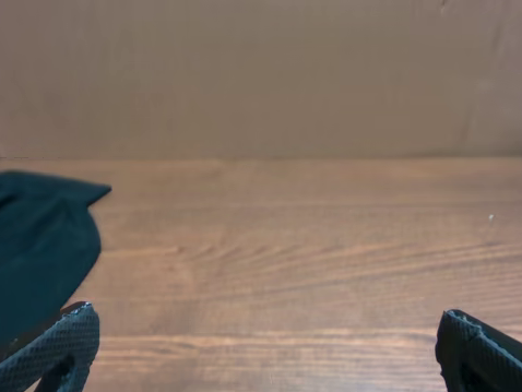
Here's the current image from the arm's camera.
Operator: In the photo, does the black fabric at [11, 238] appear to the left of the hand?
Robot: yes
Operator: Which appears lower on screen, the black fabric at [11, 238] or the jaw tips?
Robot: The jaw tips are lower in the picture.
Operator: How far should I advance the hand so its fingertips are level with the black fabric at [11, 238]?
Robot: Only counting the approach direction, the black fabric at [11, 238] is forward of the fingertip plane by 25.0 centimetres.
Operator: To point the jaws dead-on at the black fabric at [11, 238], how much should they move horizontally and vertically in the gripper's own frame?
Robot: Aligning the claw with the black fabric at [11, 238] in the gripper's frame takes 28.1 centimetres left and 13.5 centimetres down.
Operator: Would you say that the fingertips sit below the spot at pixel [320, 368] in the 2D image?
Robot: No.
